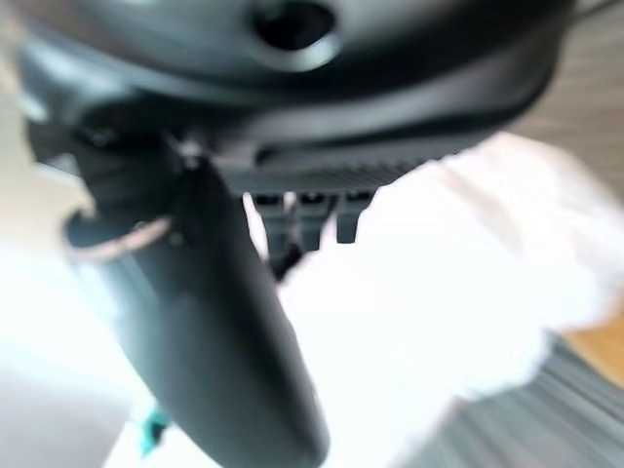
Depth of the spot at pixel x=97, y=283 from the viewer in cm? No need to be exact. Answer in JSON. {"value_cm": 5}
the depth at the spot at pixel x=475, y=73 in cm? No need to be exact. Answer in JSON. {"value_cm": 5}
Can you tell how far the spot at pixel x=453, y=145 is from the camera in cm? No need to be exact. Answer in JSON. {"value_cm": 6}
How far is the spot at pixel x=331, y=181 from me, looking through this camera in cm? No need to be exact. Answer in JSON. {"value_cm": 8}
